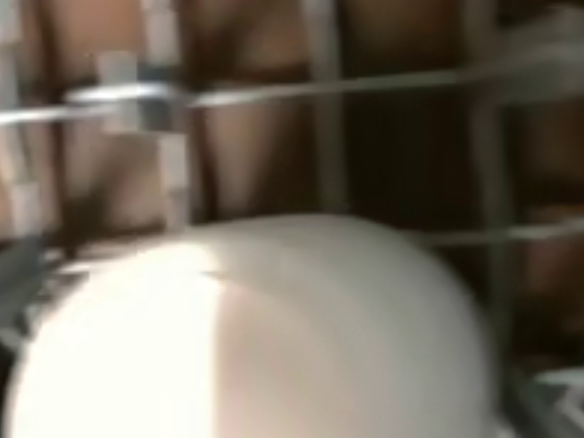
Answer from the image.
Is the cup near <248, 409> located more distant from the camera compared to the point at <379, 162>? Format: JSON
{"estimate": false}
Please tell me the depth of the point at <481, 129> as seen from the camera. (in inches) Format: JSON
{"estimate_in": 9.5}
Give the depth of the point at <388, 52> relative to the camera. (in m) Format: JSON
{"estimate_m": 0.242}
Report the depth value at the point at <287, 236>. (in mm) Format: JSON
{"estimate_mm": 140}
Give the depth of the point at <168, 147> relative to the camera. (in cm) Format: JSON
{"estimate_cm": 24.0}
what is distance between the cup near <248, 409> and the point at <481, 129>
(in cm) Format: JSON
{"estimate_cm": 13.6}
